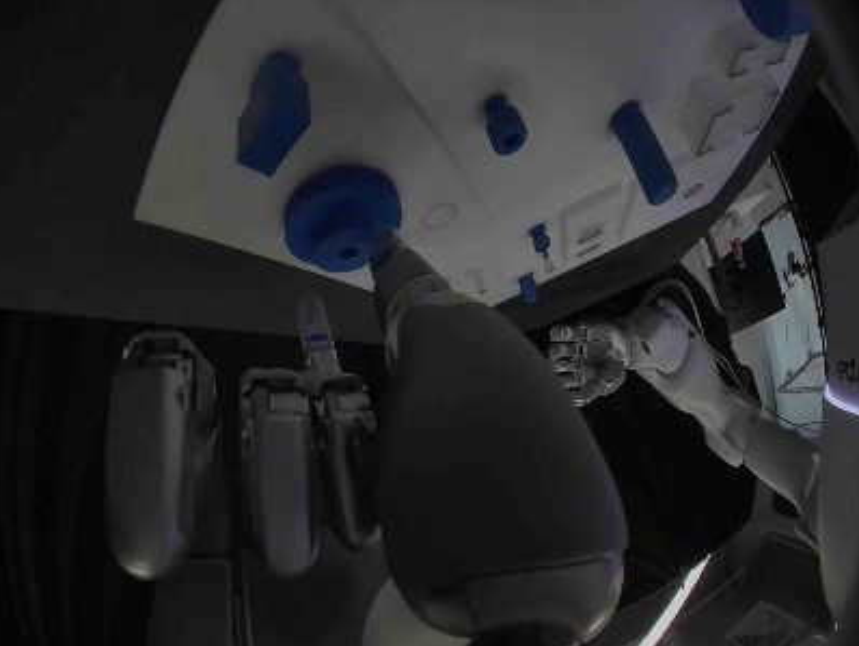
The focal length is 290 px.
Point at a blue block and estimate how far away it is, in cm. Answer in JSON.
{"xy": [273, 111], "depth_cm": 6.5}
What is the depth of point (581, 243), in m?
0.24
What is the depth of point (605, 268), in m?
0.38
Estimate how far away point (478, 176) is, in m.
0.13
